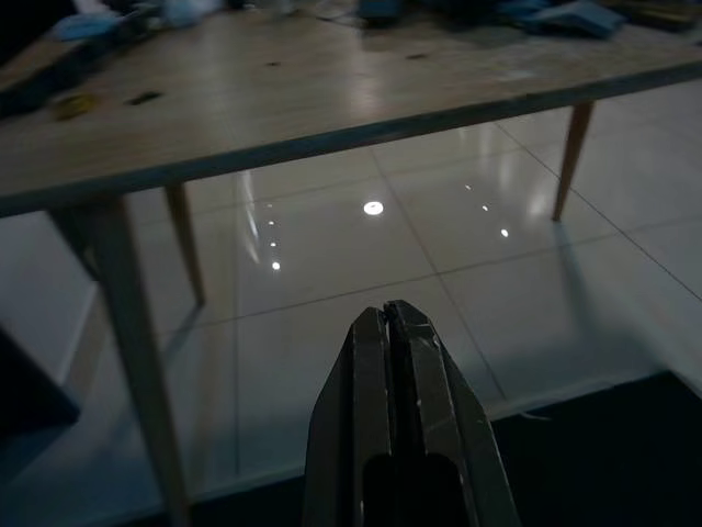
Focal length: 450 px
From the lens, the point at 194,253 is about 107 centimeters away.
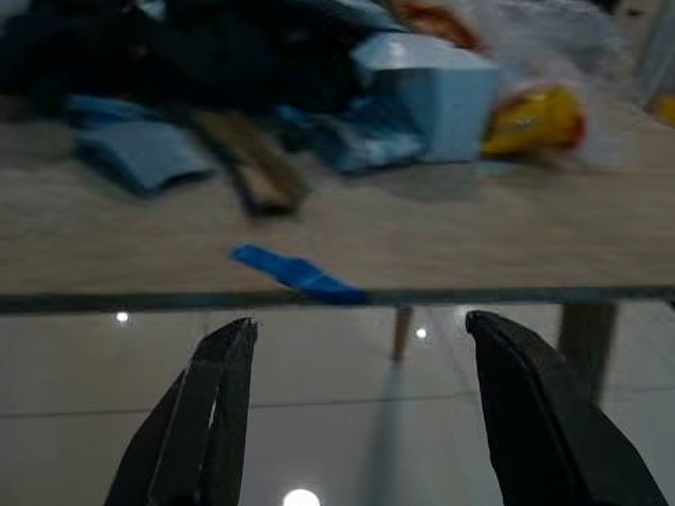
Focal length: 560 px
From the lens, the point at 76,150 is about 36 centimeters away.
